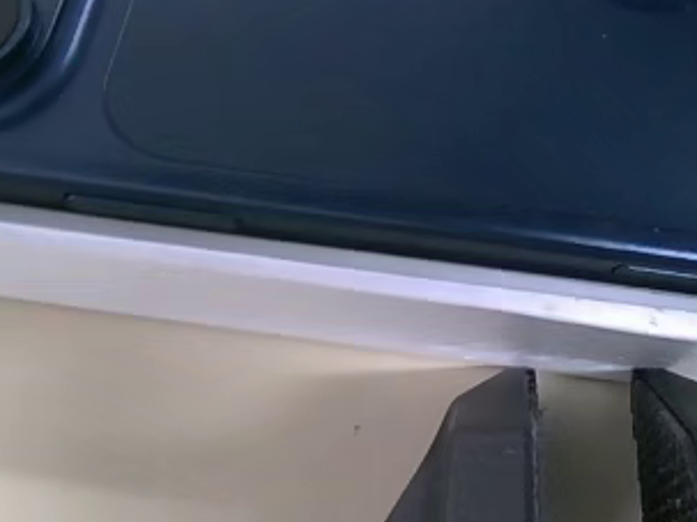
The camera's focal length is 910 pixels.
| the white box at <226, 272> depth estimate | 89 millimetres |
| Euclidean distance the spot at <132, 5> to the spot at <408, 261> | 41 millimetres |
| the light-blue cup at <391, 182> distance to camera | Light-blue cup not found |
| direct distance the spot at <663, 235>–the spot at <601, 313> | 10 millimetres |
